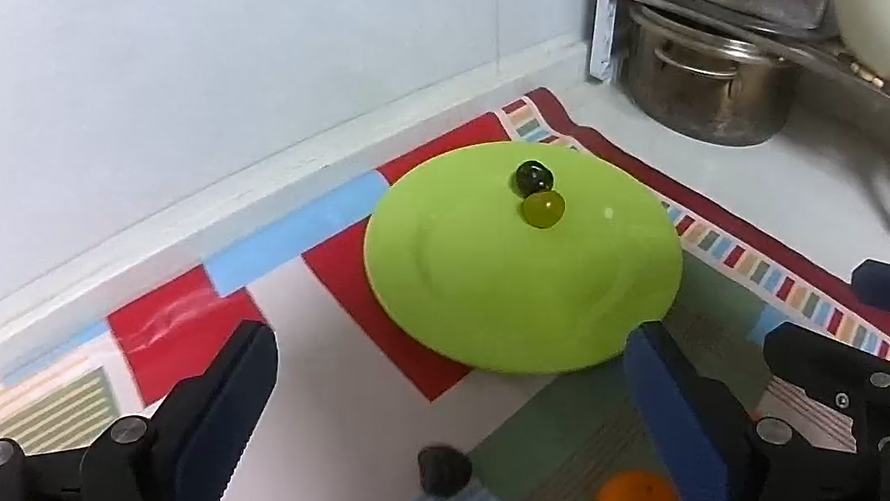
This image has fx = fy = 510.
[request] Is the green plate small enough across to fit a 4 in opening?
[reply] No
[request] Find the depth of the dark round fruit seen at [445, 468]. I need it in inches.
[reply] 8.8
